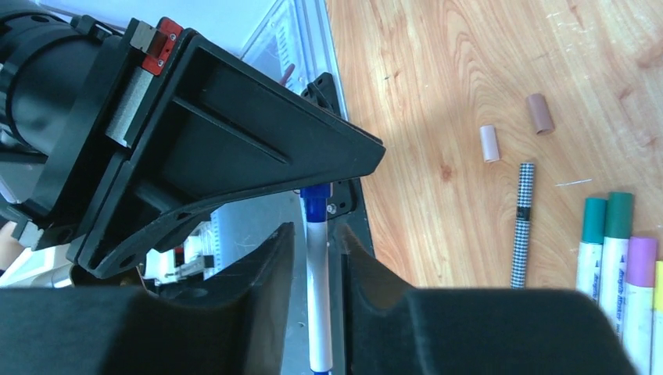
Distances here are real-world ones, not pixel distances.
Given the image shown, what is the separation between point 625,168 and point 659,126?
0.099 ft

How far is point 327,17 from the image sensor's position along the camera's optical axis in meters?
0.48

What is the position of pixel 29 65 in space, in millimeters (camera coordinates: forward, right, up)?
(127, -114, 46)

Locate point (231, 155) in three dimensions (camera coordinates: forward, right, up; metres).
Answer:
(0.132, -0.038, 0.012)

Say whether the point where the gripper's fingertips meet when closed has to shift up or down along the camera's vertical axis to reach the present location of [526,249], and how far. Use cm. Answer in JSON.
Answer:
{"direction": "down", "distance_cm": 3.1}

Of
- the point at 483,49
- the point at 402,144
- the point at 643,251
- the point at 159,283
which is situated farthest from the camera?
the point at 159,283

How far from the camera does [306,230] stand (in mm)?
144

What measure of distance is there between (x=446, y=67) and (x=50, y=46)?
1.009 feet

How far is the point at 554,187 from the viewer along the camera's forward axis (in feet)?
0.83

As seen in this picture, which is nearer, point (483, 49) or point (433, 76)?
point (483, 49)

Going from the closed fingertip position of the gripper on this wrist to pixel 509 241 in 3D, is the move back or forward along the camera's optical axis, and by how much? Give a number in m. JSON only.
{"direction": "forward", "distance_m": 0.128}

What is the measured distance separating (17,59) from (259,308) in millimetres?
136

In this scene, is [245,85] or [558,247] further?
[558,247]

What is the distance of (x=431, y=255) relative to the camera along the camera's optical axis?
0.34 metres

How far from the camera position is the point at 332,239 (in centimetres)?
45.1

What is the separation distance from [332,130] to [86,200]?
98mm

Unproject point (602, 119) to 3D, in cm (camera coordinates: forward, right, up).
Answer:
(23.2, 19.1, 4.6)

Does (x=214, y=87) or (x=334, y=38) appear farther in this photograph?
(x=334, y=38)

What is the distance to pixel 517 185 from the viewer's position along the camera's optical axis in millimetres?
275

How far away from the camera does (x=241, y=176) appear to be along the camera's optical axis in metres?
0.13

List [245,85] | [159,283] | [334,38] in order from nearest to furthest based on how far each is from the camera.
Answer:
1. [245,85]
2. [334,38]
3. [159,283]

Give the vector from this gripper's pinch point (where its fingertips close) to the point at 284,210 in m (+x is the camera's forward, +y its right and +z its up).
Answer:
(0.398, -0.064, -0.021)

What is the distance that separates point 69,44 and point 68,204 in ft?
0.21

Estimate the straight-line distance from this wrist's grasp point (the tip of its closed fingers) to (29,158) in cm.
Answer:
13.9

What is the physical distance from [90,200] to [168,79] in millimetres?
57

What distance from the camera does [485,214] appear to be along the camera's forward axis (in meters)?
0.29

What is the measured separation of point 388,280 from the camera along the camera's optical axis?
3.27 inches
